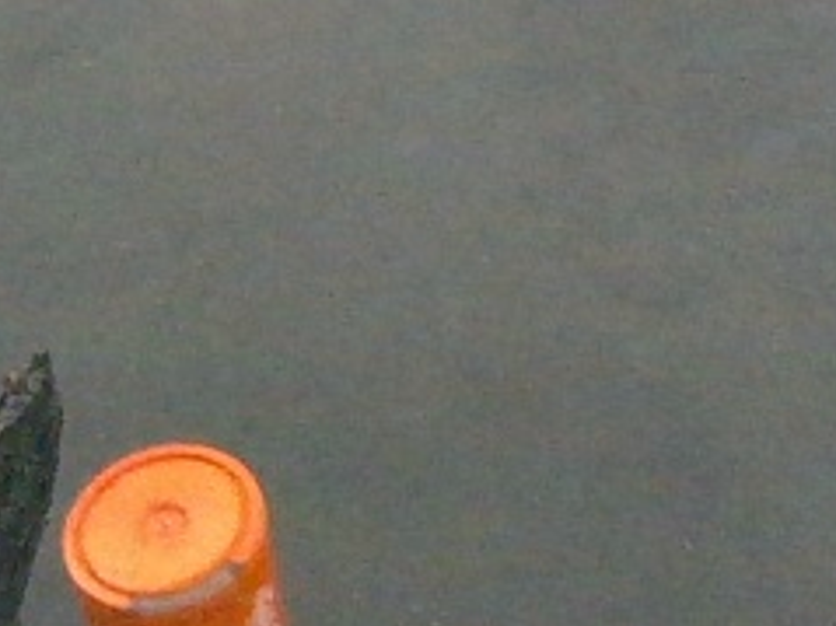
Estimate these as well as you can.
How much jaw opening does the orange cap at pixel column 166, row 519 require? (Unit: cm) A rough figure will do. 4
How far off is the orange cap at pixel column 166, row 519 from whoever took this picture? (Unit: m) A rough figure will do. 0.32
